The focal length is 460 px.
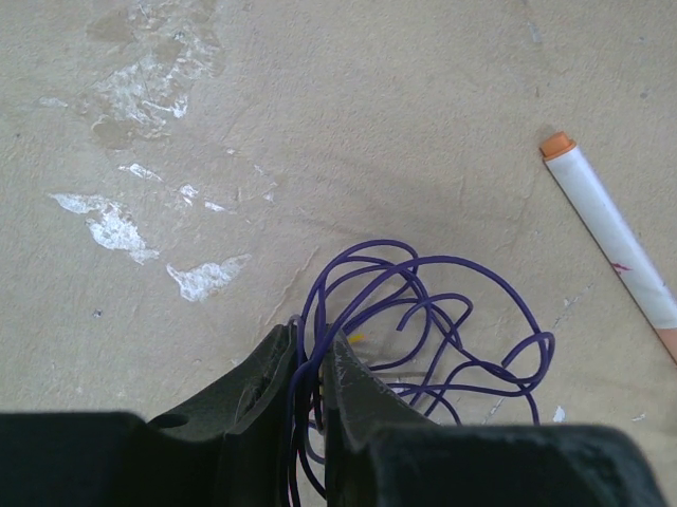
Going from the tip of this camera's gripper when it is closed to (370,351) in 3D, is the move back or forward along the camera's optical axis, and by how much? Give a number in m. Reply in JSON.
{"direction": "forward", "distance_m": 0.033}

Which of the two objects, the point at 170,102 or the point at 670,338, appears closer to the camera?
the point at 170,102

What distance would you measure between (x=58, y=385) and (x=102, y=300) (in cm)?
3.6

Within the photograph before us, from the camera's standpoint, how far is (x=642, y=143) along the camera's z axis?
7.41 inches

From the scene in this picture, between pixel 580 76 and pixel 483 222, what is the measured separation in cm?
7.1

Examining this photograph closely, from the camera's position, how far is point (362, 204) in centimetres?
17.6

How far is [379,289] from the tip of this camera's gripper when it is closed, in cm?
4.2

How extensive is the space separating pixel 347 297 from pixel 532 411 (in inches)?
3.64

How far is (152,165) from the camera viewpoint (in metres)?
0.17

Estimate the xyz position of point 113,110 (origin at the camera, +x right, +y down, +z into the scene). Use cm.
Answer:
(-8.2, -5.2, 16.4)

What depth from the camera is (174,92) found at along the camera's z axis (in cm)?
16.6

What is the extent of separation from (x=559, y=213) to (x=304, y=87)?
0.11m

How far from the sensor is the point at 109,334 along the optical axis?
0.17 metres

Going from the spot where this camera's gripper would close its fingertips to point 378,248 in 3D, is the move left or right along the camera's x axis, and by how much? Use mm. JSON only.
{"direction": "right", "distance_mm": 25}

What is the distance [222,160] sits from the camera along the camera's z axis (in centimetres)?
16.9

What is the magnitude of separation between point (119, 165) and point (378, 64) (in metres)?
0.10

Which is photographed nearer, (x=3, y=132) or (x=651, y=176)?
(x=3, y=132)

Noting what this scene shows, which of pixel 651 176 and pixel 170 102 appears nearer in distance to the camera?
pixel 170 102

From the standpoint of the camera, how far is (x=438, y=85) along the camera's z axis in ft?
0.58

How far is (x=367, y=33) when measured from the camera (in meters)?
0.17

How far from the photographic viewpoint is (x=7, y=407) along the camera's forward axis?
0.17 meters

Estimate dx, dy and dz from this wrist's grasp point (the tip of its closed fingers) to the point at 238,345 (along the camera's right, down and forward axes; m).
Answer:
(-0.029, 0.009, 0.026)

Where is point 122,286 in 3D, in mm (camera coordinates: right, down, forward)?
(-81, 12, 168)

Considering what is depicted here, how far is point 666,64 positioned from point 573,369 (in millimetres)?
131

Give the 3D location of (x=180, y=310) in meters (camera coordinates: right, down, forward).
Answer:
(-0.060, 0.021, 0.171)
